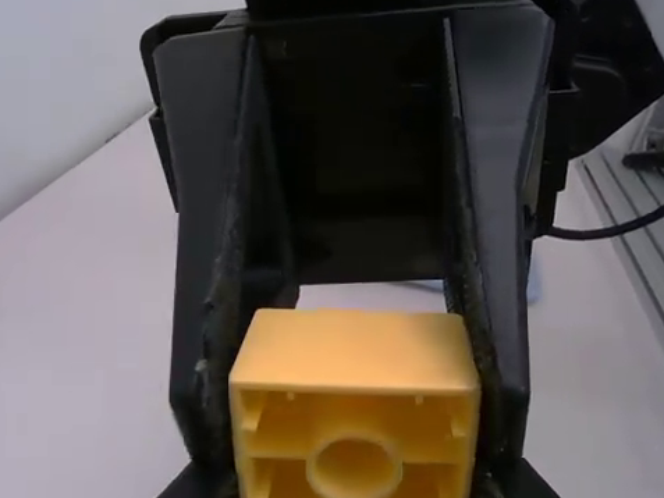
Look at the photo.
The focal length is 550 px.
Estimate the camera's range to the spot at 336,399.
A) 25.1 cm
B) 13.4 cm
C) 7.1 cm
C

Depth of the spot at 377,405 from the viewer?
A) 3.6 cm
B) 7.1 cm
B

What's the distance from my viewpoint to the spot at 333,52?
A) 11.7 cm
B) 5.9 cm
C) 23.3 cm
A

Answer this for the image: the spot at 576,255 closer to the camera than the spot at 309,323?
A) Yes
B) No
B

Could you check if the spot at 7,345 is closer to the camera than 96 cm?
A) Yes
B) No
A

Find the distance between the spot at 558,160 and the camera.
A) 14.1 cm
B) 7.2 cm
A

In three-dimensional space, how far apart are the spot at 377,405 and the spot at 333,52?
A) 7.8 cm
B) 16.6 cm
A

